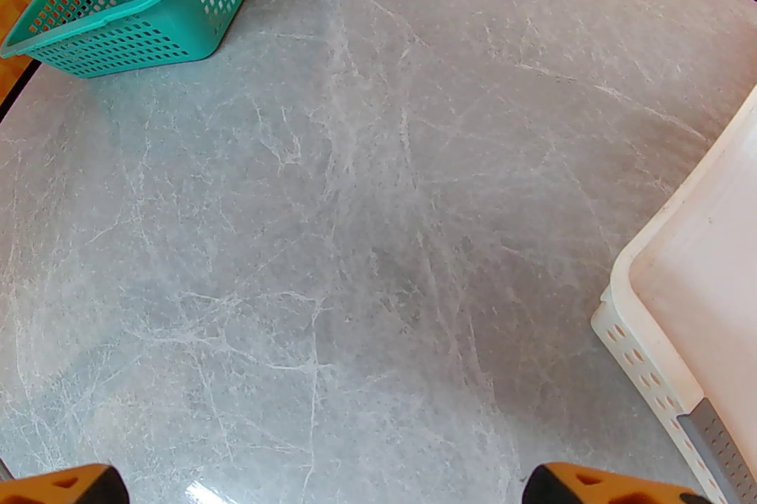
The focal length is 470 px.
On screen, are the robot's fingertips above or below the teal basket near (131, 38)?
below

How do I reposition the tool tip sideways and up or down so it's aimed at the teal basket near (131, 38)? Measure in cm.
15.8 cm to the left and 8.9 cm up

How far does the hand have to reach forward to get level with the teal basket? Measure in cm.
~32.8 cm

